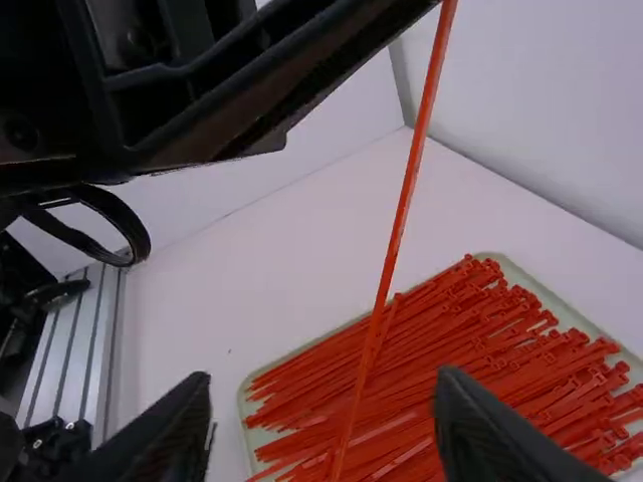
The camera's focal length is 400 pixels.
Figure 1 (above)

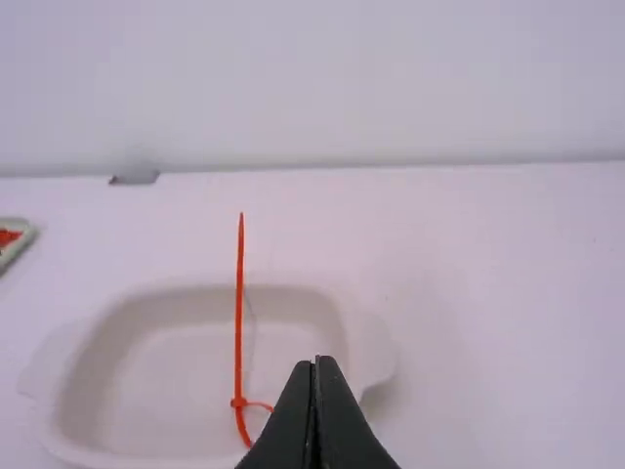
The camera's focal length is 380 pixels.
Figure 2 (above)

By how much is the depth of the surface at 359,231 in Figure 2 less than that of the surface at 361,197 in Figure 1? 28.5 cm
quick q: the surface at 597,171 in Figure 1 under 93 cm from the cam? yes
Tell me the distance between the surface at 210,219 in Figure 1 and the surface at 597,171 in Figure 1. approximately 65.3 cm
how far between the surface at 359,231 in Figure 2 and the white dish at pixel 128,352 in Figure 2 approximately 25.4 cm
